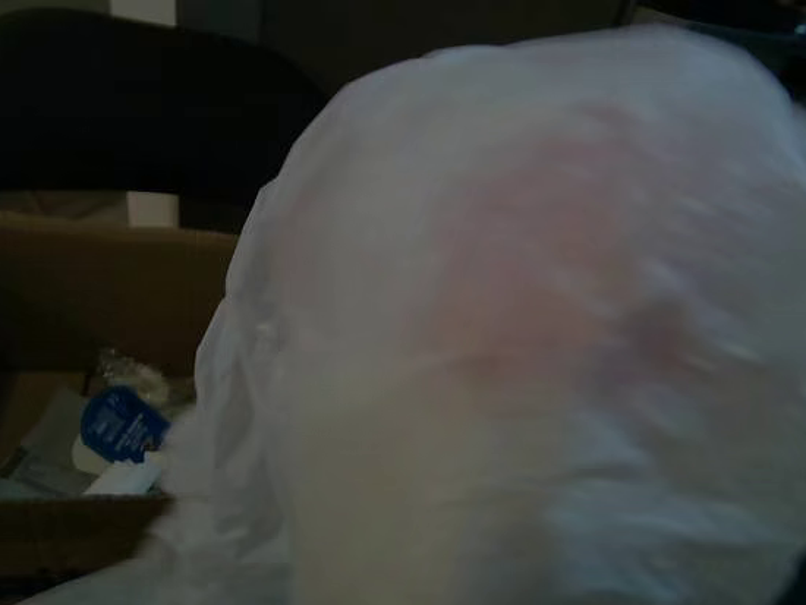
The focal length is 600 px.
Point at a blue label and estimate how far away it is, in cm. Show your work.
Pixel: (120, 425)
Endpoints: (90, 400), (145, 450)
Apparent size = √((145 − 90)² + (450 − 400)²) = 74 px
Physical size ≈ 6.2 cm
Distance from the camera = focal length × physical size / apparent size = 600 × 6.2 / 74 = 50.3 cm
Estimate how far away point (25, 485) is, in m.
0.49
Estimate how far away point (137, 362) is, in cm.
59.7
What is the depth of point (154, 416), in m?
0.54
